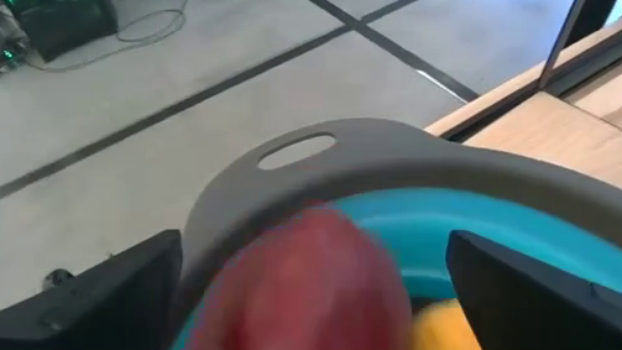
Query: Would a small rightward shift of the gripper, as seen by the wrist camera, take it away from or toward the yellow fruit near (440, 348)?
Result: toward
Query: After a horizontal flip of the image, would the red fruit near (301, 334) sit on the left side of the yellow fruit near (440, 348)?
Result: no
